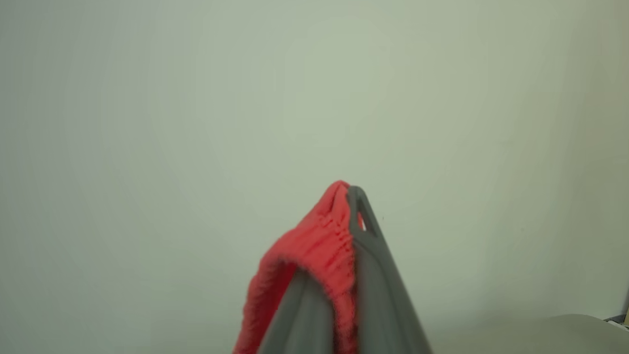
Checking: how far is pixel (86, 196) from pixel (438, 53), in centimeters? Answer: Roughly 91.8 cm.
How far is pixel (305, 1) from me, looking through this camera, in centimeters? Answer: The depth is 65.7 cm.
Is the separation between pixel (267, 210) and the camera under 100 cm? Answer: Yes
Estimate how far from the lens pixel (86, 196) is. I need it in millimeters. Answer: About 635 mm.
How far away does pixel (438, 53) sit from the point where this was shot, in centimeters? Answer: Looks like 73.7 cm.
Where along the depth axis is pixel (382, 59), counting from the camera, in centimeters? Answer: Pixel (382, 59) sits about 71.4 cm away.
